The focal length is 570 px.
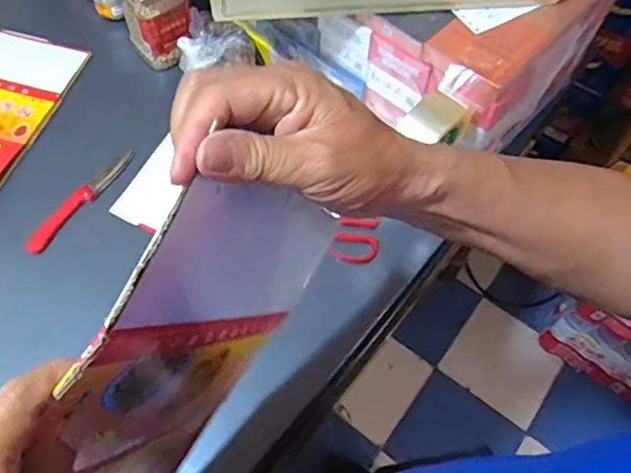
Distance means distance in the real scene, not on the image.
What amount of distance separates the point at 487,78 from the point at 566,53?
14.5 cm

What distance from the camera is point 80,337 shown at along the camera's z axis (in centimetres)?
68.2

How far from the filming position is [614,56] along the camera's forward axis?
53.25 inches

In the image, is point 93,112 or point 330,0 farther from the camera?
point 93,112

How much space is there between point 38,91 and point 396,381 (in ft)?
3.437

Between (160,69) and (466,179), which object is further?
(160,69)

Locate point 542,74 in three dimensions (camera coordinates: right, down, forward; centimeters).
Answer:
(26.9, -19.5, 69.1)

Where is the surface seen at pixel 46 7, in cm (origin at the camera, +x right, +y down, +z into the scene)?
(-49.5, -42.1, 99.0)

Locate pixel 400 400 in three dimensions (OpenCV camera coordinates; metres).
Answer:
(0.203, 0.397, 1.425)

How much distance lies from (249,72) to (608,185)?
0.231 metres

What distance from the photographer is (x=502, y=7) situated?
2.262 feet

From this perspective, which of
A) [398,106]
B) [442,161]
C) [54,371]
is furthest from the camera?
[398,106]

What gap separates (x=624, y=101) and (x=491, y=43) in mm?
941

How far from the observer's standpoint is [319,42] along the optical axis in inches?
31.13

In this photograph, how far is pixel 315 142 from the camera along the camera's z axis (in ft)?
0.818

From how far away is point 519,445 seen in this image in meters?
1.405

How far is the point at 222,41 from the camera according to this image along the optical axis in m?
0.852

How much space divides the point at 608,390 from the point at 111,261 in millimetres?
1230

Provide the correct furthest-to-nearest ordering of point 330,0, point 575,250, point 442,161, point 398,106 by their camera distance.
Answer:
1. point 398,106
2. point 330,0
3. point 575,250
4. point 442,161

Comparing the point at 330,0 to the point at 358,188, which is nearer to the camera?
the point at 358,188

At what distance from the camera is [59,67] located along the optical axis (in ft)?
2.916

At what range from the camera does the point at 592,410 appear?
1.421 meters

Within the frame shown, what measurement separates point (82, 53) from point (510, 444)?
125.7cm
